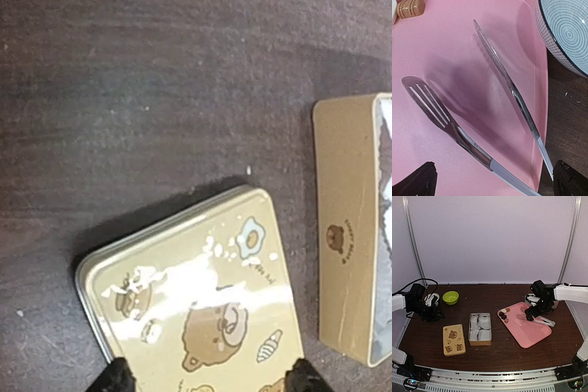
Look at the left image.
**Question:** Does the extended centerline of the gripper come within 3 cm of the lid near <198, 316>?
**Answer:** No

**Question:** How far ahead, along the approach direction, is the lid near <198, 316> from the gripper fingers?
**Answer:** 8.3 cm more.

